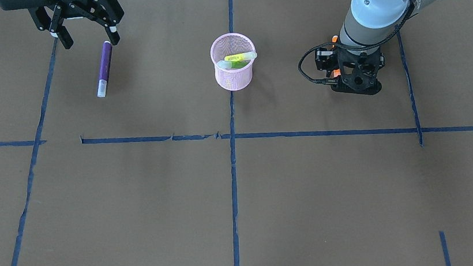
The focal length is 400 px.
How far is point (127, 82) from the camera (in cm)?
87.6
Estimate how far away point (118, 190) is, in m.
0.781
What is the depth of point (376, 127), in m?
0.852
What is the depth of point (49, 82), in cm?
86.6
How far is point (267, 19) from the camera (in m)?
0.959
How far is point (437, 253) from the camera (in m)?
0.754
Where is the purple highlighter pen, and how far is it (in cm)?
(105, 61), 88.1 cm
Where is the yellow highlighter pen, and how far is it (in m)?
(237, 57), 0.836 m
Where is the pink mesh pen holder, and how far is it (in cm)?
(225, 45), 85.7 cm
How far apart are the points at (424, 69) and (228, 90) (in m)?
0.454
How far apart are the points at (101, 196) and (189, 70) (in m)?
0.315
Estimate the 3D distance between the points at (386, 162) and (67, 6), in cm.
66.5
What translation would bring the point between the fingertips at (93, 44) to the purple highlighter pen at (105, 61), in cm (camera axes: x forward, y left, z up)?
16.6, 4.2, -1.9
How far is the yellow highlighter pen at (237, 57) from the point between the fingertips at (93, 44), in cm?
28.1
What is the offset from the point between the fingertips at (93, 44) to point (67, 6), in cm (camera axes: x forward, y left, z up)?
-6.5, 1.4, 5.5
